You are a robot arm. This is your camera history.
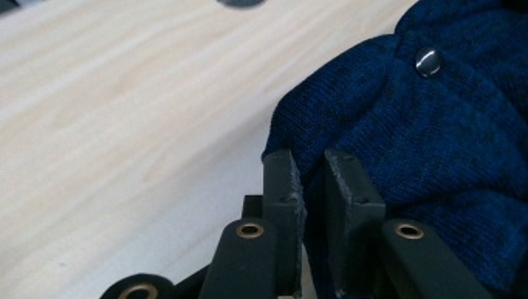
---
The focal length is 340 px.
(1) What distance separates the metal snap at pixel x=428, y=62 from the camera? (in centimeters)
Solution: 11.0
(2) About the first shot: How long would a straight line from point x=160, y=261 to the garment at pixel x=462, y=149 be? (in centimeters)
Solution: 15.4
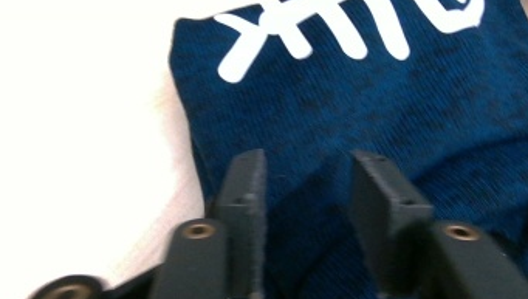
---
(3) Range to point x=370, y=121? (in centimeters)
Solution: 12.8
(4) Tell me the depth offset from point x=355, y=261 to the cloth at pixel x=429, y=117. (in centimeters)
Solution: 2.9
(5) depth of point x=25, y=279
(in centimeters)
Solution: 13.5
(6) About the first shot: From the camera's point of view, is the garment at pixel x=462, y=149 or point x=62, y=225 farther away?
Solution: point x=62, y=225
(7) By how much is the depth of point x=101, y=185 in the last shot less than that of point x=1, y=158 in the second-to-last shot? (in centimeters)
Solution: 5.3
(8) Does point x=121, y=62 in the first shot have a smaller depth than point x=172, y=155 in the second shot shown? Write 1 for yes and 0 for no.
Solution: 0
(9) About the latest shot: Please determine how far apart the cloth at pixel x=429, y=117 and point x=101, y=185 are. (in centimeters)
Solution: 14.4
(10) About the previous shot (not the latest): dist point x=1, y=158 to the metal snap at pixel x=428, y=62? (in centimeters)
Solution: 23.6
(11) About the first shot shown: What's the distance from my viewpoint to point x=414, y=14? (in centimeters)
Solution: 12.5
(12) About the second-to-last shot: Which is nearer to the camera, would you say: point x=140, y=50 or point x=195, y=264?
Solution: point x=195, y=264
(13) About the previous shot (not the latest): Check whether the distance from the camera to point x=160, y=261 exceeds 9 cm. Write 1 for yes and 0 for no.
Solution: 1
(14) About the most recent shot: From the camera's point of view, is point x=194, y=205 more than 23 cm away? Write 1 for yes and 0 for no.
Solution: 0
